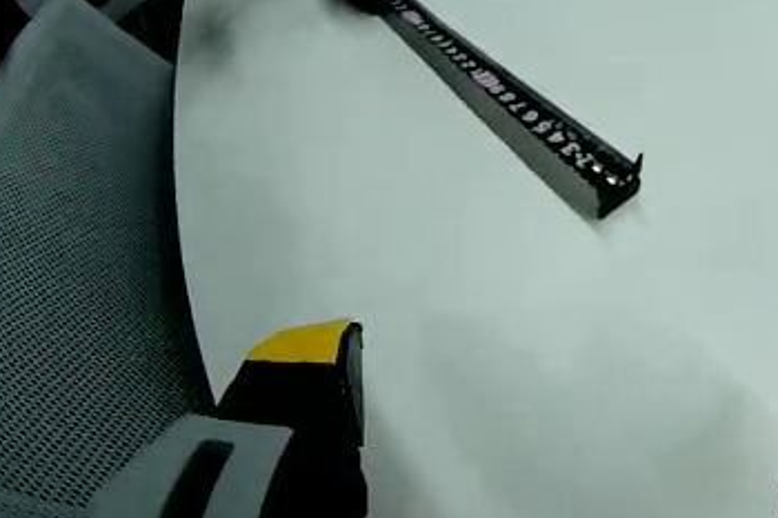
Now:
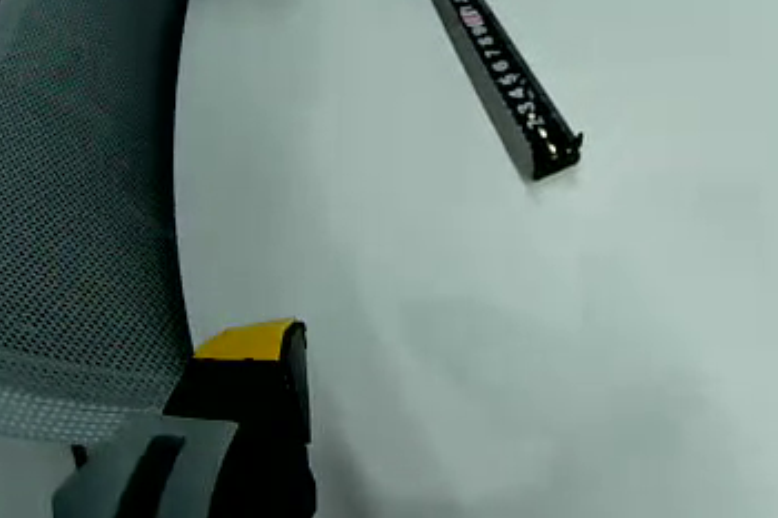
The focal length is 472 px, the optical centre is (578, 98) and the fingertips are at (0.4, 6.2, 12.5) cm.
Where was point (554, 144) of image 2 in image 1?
[612, 176]
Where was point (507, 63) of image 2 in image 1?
[537, 112]
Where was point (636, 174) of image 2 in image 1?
[699, 189]
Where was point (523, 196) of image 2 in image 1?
[590, 236]
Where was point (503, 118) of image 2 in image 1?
[549, 164]
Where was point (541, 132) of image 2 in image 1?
[594, 168]
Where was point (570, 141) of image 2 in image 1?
[628, 168]
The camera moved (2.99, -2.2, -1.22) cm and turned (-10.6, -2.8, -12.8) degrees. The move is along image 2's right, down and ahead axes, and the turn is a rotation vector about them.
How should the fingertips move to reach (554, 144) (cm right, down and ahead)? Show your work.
In image 1: (612, 176)
Lens distortion: small
Corrected for the turn = (612, 176) rotated by (10.6, 2.8, 12.8) degrees = (626, 97)
Parallax in x = 626 - 554 = 72 px
Pixels from centre = 626 - 578 = 48 px
Depth = (focal length * move right - pixels from centre * move ahead) / parallax = (472 * 2.99 - 48 * (-1.22)) / 72 = (1411.28 - (-58.56)) / 72 = 1469.84 / 72 = 20.4 cm
Right of the camera = (x - centre x) * depth / focal length = (554 - 578) * 20.4 / 472 = -1.0 cm
Down from the camera = (y - centre y) * depth / focal length = (144 - 98) * 20.4 / 472 = 2.0 cm
From the fingertips = (right, down, depth) - fingertips = (-1.0, 2.0, 20.4) - (0.4, 6.2, 12.5) = (-1.4, -4.2, 7.9) cm
If I closed now, would that point be between the fingertips? no
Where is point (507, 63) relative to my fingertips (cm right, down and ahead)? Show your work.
In image 1: (537, 112)
Lens distortion: small
Corrected for the turn = (537, 112) rotated by (10.6, 2.8, 12.8) degrees = (567, 18)
Parallax in x = 567 - 507 = 60 px
Pixels from centre = 567 - 578 = -11 px
Depth = (focal length * move right - pixels from centre * move ahead) / parallax = (472 * 2.99 - (-11) * (-1.22)) / 60 = (1411.28 - 13.42) / 60 = 1397.86 / 60 = 23.3 cm
Right of the camera = (x - centre x) * depth / focal length = (507 - 578) * 23.3 / 472 = -3.5 cm
Down from the camera = (y - centre y) * depth / focal length = (63 - 98) * 23.3 / 472 = -1.7 cm
From the fingertips = (right, down, depth) - fingertips = (-3.5, -1.7, 23.3) - (0.4, 6.2, 12.5) = (-3.9, -7.9, 10.8) cm
If I closed now, would that point be between the fingertips? no
